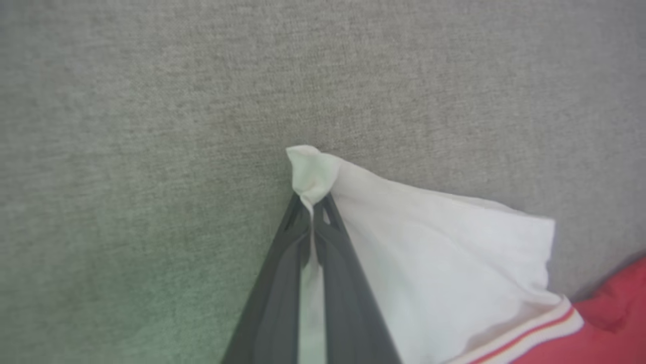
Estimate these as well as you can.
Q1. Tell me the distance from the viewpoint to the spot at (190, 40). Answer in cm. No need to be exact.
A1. 9

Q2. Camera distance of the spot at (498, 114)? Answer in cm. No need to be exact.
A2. 11

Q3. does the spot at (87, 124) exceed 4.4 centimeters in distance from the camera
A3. yes

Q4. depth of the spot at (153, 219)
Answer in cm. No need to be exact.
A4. 9

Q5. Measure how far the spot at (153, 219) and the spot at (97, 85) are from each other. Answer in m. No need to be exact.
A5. 0.05

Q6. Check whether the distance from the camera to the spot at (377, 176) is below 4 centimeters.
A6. no

